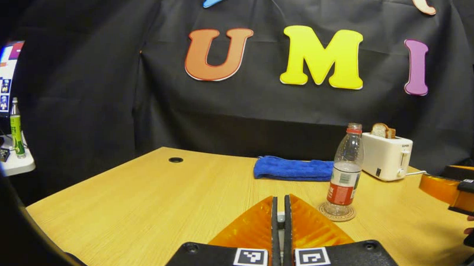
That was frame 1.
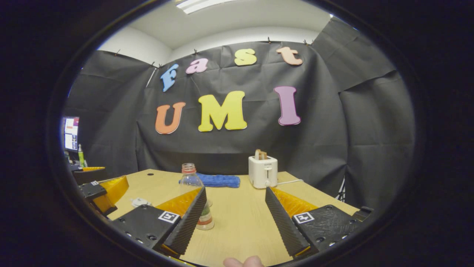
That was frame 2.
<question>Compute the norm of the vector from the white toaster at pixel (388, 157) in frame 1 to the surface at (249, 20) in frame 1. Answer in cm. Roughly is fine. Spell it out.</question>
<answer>eighty-seven centimetres</answer>
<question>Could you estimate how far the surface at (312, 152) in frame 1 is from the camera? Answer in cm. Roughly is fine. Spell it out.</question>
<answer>seventy centimetres</answer>
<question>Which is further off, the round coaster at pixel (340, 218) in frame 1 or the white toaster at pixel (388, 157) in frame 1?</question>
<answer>the white toaster</answer>
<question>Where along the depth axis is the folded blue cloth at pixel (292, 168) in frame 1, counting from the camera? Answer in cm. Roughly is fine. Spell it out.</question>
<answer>fifty-nine centimetres</answer>
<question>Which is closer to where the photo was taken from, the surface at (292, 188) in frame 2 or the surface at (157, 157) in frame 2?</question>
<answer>the surface at (292, 188) in frame 2</answer>
